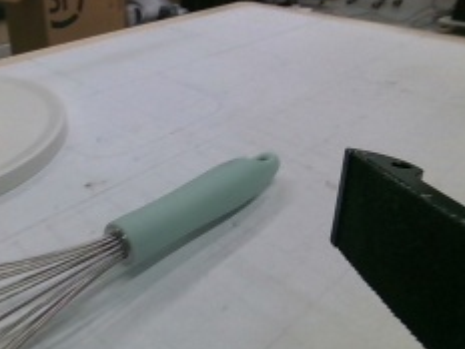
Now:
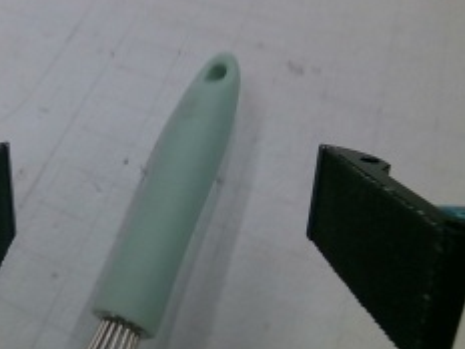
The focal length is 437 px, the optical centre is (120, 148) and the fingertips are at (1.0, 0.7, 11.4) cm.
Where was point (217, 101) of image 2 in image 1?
[253, 168]
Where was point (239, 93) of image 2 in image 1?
[275, 177]
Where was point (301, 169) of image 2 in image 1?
[303, 236]
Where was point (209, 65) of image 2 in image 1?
[257, 156]
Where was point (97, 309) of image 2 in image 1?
[109, 227]
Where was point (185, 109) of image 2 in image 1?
[227, 163]
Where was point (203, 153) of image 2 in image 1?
[223, 188]
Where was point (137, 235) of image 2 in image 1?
[154, 203]
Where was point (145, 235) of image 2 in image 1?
[158, 204]
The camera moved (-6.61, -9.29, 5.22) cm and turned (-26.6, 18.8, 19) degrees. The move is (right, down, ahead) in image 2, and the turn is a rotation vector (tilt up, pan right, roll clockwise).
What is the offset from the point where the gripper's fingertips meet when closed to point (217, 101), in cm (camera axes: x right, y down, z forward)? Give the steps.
Same point in image 1: (253, 168)
Lens distortion: small
Corrected for the turn = (253, 168) rotated by (26.6, -18.8, -19) degrees = (75, -65)
Parallax in y = -65 − 101 = -166 px
Pixels from centre = -65 − 148 = -213 px
Depth = (focal length × move down − pixels from centre × move ahead) ÷ parallax = (437 × (-9.29) − (-213) × 5.22) ÷ (-166) = (-4059.73 − (-1111.86)) ÷ (-166) = -2947.87 ÷ (-166) = 17.8 cm
Right of the camera = (x − centre x) × depth ÷ focal length = (217 − 120) × 17.8 ÷ 437 = 4.0 cm
Down from the camera = (y − centre y) × depth ÷ focal length = (101 − 148) × 17.8 ÷ 437 = -1.9 cm
Offset = (right, down, depth) − fingertips = (4.0, -1.9, 17.8) − (1.0, 0.7, 11.4) = (3.0, -2.6, 6.4) cm
Between the fingers? no
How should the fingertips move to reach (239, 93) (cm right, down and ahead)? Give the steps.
Same point in image 1: (275, 177)
Lens distortion: small
Corrected for the turn = (275, 177) rotated by (26.6, -18.8, -19) degrees = (99, -61)
Parallax in y = -61 − 93 = -154 px
Pixels from centre = -61 − 148 = -209 px
Depth = (focal length × move down − pixels from centre × move ahead) ÷ parallax = (437 × (-9.29) − (-209) × 5.22) ÷ (-154) = (-4059.73 − (-1090.98)) ÷ (-154) = -2968.75 ÷ (-154) = 19.3 cm
Right of the camera = (x − centre x) × depth ÷ focal length = (239 − 120) × 19.3 ÷ 437 = 5.3 cm
Down from the camera = (y − centre y) × depth ÷ focal length = (93 − 148) × 19.3 ÷ 437 = -2.4 cm
Offset = (right, down, depth) − fingertips = (5.3, -2.4, 19.3) − (1.0, 0.7, 11.4) = (4.3, -3.1, 7.9) cm
Between the fingers? no
